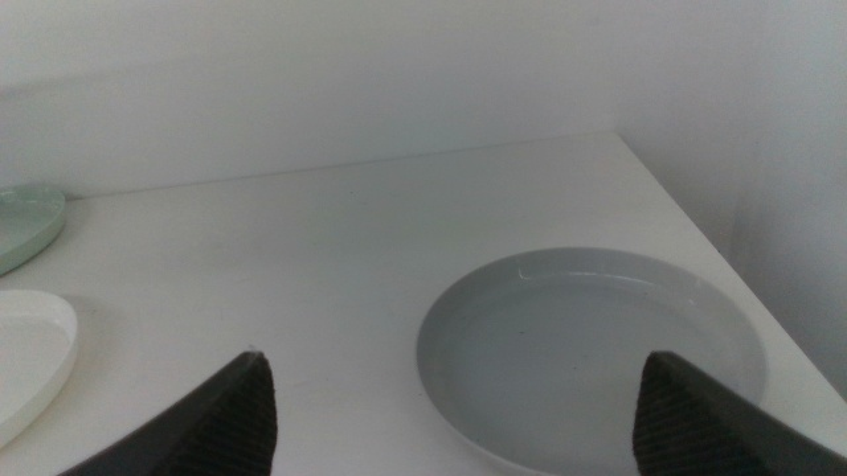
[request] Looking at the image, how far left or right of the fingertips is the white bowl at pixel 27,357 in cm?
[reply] left 27.3 cm
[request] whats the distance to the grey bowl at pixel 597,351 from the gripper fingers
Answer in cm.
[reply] 26.0 cm
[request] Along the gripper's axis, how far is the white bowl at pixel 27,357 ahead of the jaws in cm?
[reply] 24.8 cm
